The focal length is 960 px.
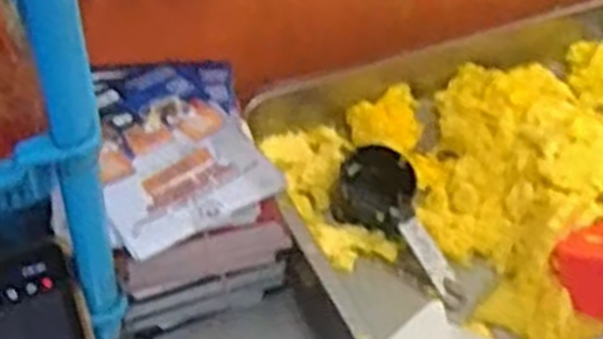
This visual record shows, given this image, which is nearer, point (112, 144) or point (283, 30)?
point (112, 144)

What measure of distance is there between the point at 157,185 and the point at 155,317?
8.5 centimetres

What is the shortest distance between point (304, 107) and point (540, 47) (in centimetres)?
21.6

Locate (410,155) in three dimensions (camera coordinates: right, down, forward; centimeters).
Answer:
(8.1, -1.1, 71.4)

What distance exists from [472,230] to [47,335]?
0.29m

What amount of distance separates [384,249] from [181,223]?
16.3 centimetres

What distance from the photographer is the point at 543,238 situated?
60.9cm

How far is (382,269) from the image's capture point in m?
0.65

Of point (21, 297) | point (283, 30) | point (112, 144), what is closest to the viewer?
point (21, 297)

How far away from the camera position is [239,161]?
593 mm

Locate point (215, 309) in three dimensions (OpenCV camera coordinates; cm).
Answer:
(-5.5, 8.8, 61.2)

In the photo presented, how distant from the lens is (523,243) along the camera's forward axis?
0.64m

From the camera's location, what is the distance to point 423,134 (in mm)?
726

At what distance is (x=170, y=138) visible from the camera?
0.61 meters

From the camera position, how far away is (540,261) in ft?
2.01

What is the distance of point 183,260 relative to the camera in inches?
23.35

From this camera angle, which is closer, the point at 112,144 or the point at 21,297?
the point at 21,297

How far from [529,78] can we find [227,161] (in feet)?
0.89

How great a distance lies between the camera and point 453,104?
727 millimetres

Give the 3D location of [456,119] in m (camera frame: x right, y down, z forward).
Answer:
(0.114, -0.037, 0.715)

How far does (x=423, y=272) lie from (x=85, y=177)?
257mm

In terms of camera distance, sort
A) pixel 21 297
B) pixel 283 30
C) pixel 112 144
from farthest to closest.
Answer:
pixel 283 30 > pixel 112 144 > pixel 21 297
